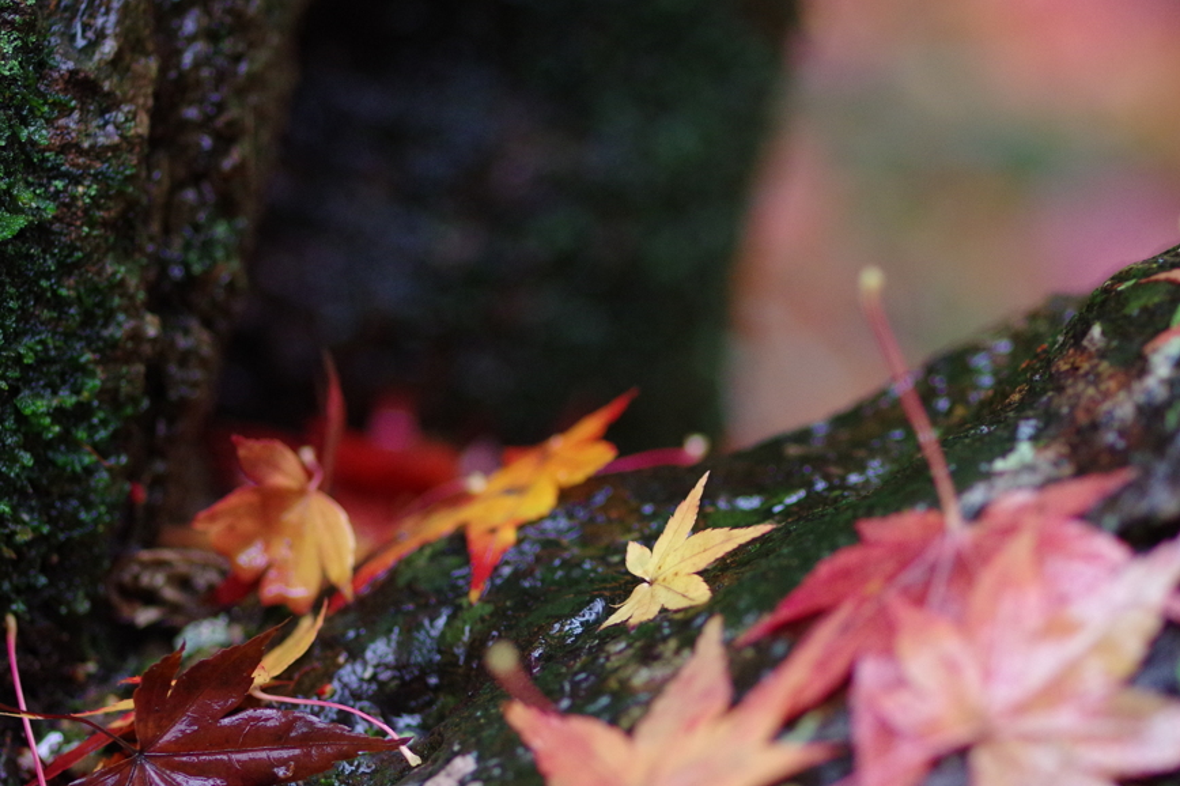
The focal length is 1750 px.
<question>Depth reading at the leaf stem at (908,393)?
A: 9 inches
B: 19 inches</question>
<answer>A</answer>
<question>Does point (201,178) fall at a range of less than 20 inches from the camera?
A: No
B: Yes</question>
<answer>B</answer>
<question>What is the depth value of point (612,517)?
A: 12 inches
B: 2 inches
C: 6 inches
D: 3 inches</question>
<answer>A</answer>
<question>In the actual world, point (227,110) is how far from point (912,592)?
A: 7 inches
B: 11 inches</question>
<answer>A</answer>
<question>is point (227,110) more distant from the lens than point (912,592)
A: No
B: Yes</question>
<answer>B</answer>
